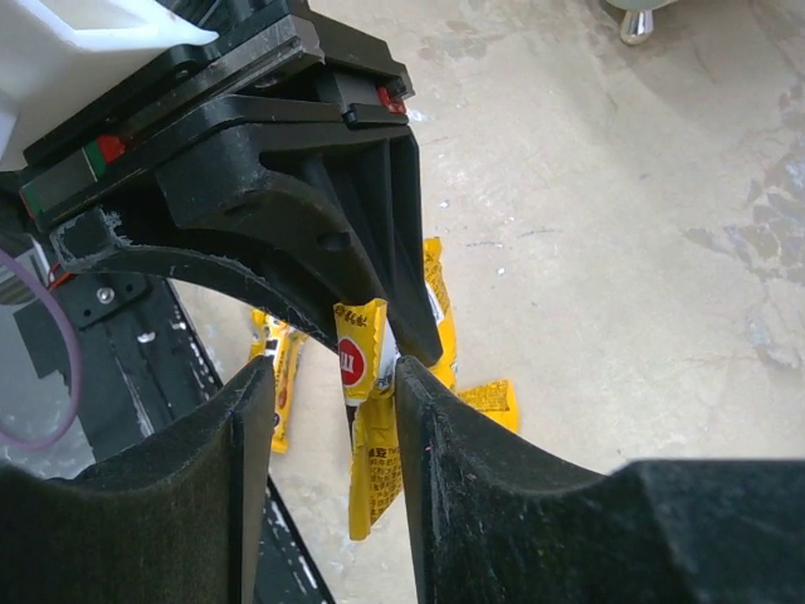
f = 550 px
Query: From the jaws, how far left or right is the yellow packet located at [279, 339] (centimeters)? A rough figure will do.
Result: Estimate: 4 centimeters to the left.
Query: what's the forward distance to the yellow packet located at [279, 339] from the fingertips along the gripper's axis
[centimeters] A rough figure will do.
Result: 15 centimeters forward.
